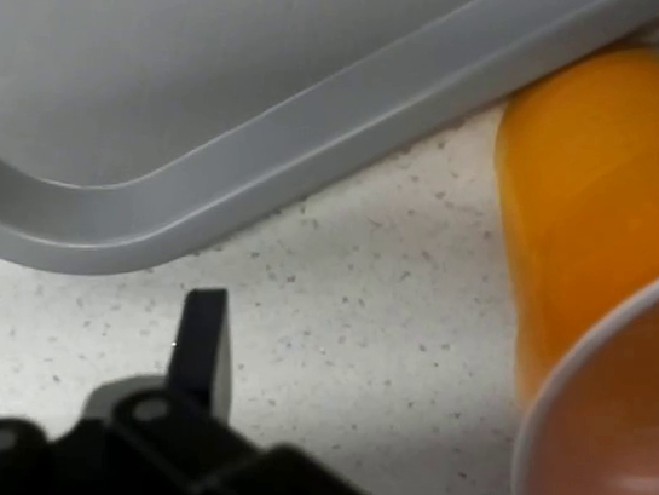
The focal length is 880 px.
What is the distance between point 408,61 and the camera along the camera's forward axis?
223 mm

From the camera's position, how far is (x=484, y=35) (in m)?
0.217

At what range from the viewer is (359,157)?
0.750ft

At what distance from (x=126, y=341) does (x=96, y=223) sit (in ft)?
0.171

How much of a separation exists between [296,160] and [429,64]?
4.2cm

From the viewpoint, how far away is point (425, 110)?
0.221 meters

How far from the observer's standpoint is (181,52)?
0.226 metres

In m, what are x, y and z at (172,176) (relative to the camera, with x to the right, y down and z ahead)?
(-0.044, -0.020, 0.243)

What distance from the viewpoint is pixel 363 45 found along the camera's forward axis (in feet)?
0.740

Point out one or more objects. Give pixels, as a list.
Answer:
- orange cup (630, 172)

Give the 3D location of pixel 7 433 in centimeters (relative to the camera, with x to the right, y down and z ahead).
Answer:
(-4.0, 2.3, 10.9)

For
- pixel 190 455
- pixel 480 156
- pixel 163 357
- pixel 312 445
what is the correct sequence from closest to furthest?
pixel 190 455
pixel 480 156
pixel 163 357
pixel 312 445

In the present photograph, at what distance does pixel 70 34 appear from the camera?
22.3cm

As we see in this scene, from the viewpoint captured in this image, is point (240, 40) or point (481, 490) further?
point (481, 490)

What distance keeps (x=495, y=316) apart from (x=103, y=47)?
14.2cm

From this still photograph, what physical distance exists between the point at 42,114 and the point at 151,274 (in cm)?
6.0

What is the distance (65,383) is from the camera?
0.955 feet

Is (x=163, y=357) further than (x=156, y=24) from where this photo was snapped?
Yes
